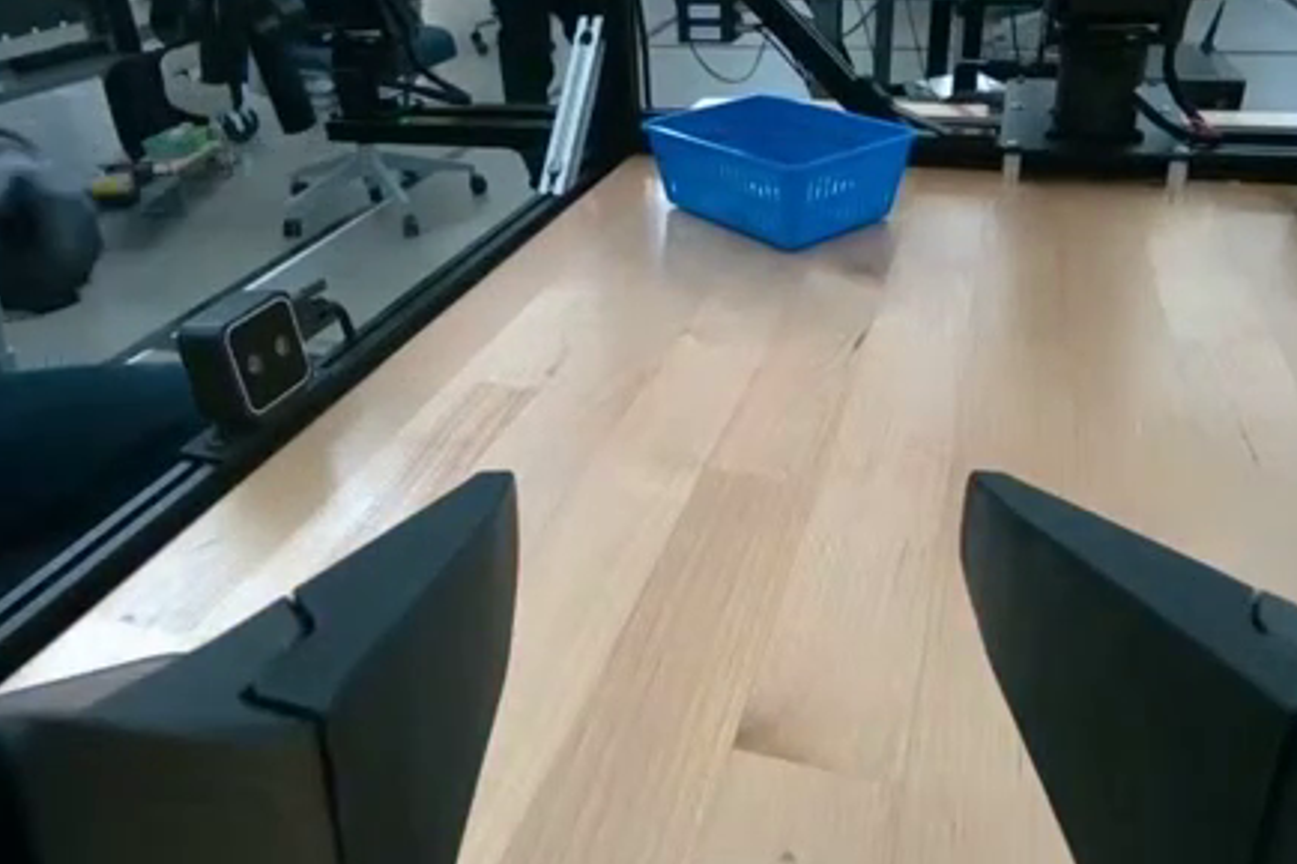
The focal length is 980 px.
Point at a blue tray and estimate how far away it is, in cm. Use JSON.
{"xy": [775, 171], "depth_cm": 57.2}
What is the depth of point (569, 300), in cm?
54.6
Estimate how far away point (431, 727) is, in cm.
7.7
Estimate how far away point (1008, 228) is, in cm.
60.3
